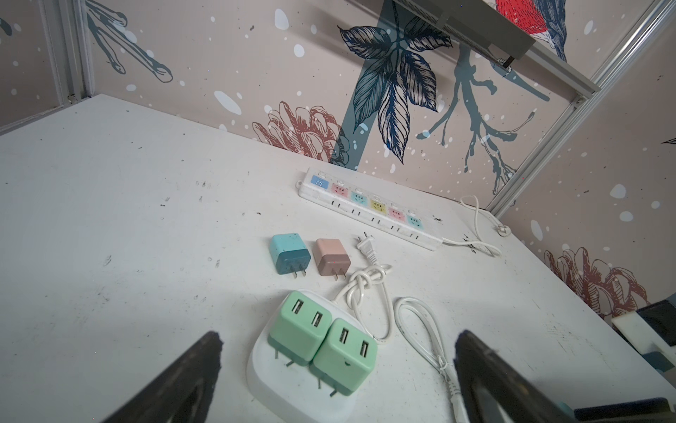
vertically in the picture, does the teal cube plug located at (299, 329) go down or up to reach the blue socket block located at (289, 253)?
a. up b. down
a
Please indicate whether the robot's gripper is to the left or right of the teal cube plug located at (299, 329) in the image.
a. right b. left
a
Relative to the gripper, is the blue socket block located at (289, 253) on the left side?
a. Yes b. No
a
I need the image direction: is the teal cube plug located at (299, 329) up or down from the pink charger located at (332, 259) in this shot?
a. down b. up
a
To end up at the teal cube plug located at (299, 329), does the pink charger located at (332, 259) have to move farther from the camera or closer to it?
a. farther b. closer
b
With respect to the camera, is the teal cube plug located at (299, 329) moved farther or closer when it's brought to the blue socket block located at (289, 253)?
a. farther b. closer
a
